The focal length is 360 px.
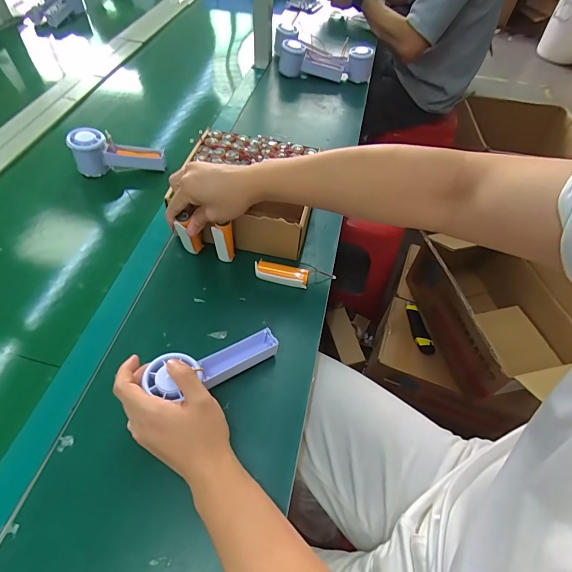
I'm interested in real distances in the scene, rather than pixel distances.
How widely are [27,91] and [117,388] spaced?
133.3cm

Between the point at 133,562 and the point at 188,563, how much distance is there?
0.048m

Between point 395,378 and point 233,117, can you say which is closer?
point 233,117

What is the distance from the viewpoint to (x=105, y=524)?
33.9cm

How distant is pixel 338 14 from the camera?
1.174 m

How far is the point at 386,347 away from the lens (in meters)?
0.925

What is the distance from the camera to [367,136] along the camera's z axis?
1420 millimetres

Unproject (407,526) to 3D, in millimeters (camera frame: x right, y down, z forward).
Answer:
(142, 281, 425)

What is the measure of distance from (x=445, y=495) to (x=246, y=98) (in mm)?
831

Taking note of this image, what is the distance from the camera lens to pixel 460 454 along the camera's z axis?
20.41 inches

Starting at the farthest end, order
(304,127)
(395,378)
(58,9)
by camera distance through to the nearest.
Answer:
(58,9) > (395,378) > (304,127)

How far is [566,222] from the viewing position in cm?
28.8

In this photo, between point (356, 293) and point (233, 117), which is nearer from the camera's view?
point (233, 117)

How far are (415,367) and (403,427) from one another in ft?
1.238

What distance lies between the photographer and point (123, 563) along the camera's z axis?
1.059ft

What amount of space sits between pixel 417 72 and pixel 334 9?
0.341 meters

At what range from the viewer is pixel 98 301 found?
1.610 ft

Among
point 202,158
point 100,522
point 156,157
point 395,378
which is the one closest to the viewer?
point 100,522

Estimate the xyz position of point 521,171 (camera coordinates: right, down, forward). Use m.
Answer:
(0.219, -0.107, 0.340)

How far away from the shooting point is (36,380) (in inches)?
16.55

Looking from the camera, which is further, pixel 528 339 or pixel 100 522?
pixel 528 339

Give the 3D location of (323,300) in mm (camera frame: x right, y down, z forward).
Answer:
(55, 21, 537)
